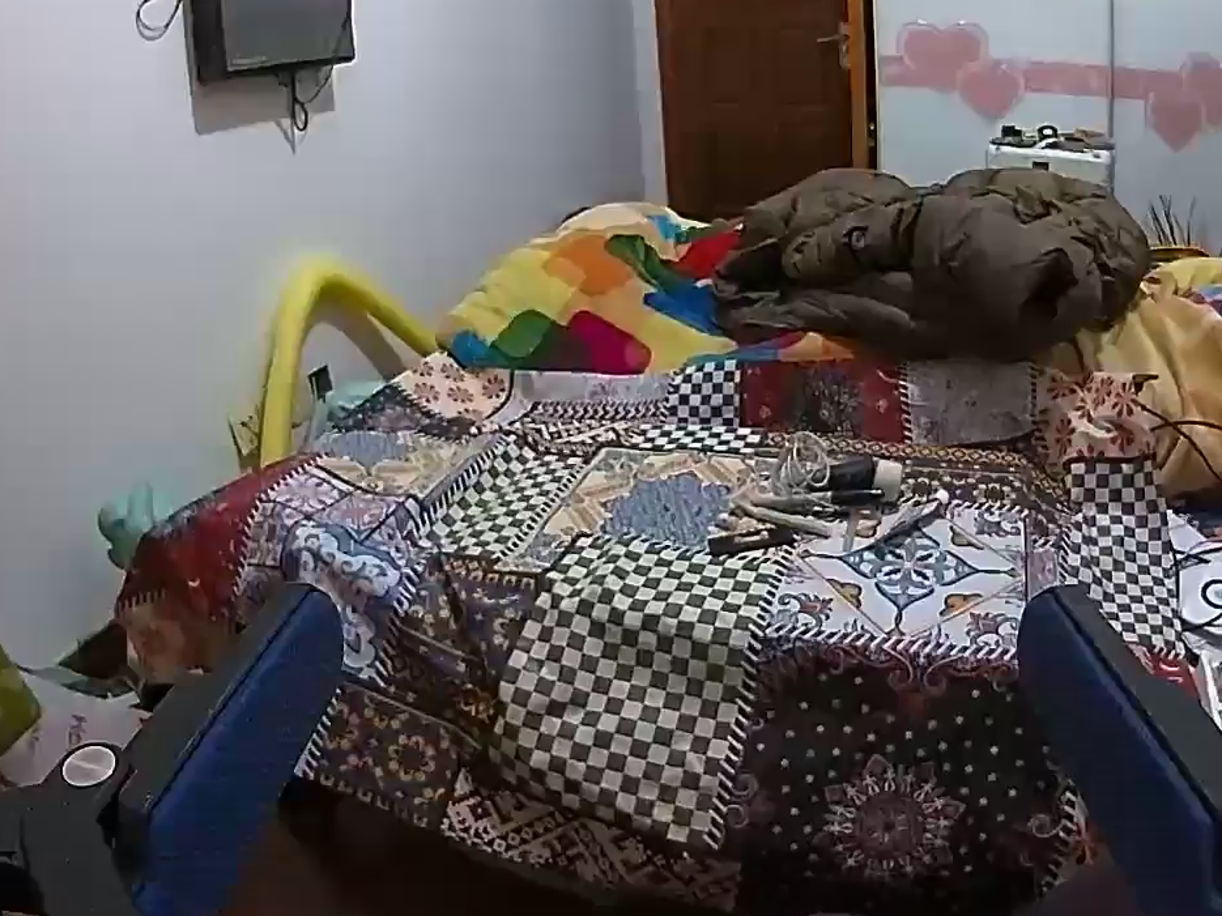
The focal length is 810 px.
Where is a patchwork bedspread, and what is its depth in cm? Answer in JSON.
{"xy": [773, 735], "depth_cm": 55.4}
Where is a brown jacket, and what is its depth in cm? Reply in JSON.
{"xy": [983, 263], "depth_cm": 81.2}
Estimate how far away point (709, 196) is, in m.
3.404
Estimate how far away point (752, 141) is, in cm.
323.7
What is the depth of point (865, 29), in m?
2.352
